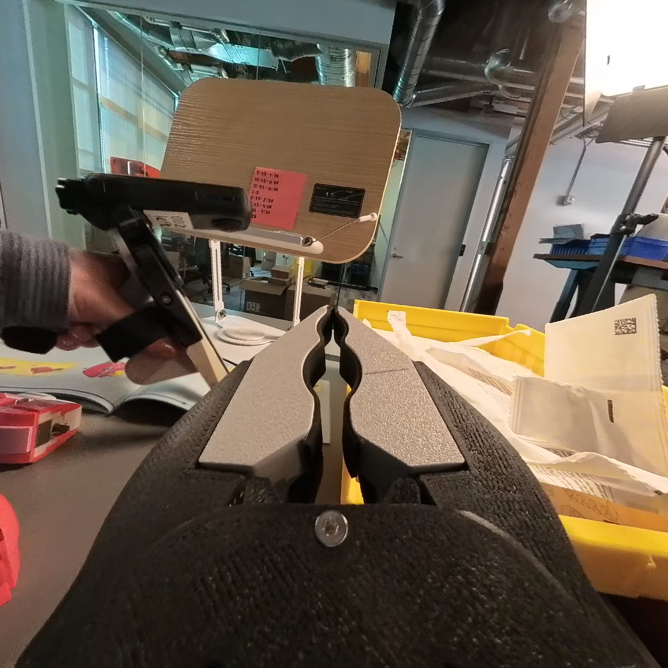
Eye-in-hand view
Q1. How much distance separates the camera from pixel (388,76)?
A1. 9.4 ft

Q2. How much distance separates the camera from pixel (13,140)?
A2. 8.0 ft

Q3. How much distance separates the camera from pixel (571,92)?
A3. 7.8 ft

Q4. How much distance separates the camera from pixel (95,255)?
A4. 0.7 ft

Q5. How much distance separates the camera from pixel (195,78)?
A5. 12.1 ft

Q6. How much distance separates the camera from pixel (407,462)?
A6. 0.2 ft

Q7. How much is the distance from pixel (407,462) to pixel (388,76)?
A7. 12.8 ft

